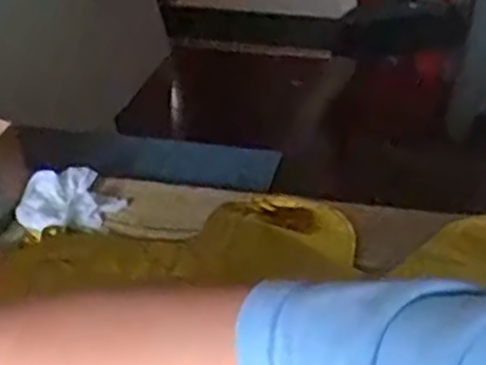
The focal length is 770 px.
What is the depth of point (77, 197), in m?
0.584
